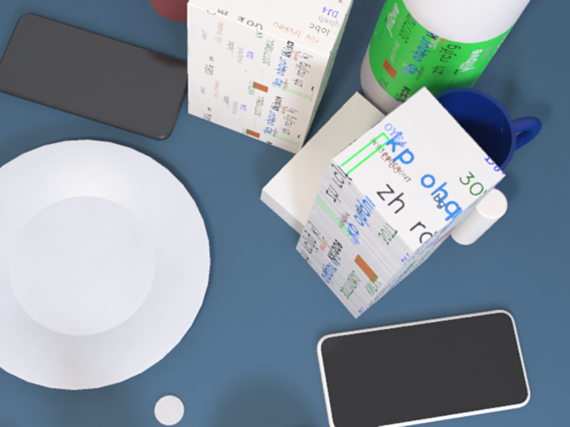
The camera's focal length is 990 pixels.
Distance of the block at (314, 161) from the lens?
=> 75.7 cm.
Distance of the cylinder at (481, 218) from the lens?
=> 71.0 cm.
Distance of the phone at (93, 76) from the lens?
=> 77.9 cm.
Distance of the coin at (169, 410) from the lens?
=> 71.8 cm.
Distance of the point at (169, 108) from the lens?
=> 77.7 cm.
